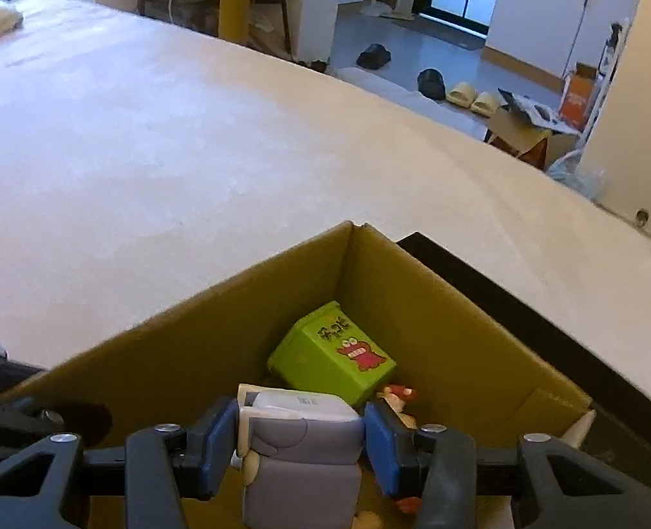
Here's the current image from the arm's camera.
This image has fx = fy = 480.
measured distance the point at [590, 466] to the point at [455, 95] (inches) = 76
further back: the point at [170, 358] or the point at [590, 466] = point at [170, 358]
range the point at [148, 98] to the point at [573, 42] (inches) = 90
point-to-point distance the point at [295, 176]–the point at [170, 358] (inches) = 12
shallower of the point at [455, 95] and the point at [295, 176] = point at [295, 176]
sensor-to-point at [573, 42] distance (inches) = 80
